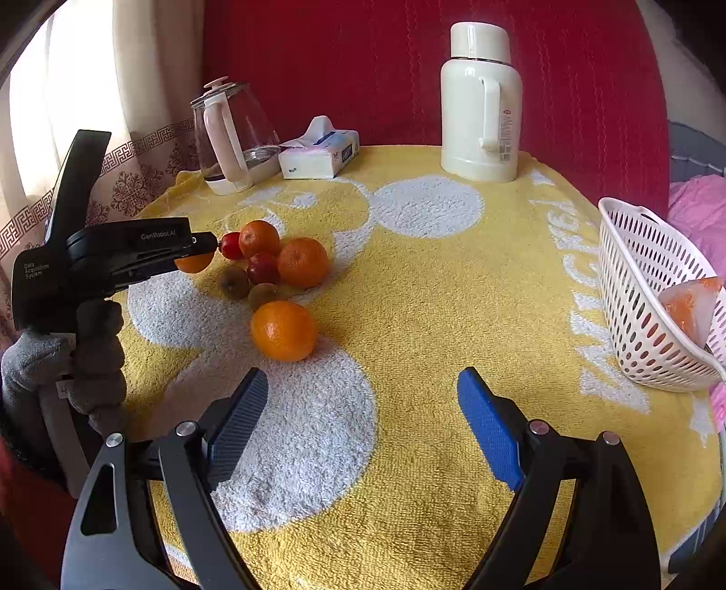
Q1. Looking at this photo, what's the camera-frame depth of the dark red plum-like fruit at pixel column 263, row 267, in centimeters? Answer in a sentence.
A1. The dark red plum-like fruit at pixel column 263, row 267 has a depth from the camera of 22.0 cm.

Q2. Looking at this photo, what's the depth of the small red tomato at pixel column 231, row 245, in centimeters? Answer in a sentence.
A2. The small red tomato at pixel column 231, row 245 has a depth from the camera of 25.4 cm.

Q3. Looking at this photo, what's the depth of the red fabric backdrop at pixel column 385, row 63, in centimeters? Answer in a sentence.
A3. The red fabric backdrop at pixel column 385, row 63 has a depth from the camera of 59.1 cm.

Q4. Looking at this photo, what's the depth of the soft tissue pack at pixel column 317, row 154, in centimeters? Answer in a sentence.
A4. The soft tissue pack at pixel column 317, row 154 has a depth from the camera of 36.9 cm.

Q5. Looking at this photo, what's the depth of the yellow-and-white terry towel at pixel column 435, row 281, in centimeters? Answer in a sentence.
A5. The yellow-and-white terry towel at pixel column 435, row 281 has a depth from the camera of 21.1 cm.

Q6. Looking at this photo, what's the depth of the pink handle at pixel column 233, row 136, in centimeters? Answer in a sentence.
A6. The pink handle at pixel column 233, row 136 has a depth from the camera of 33.6 cm.

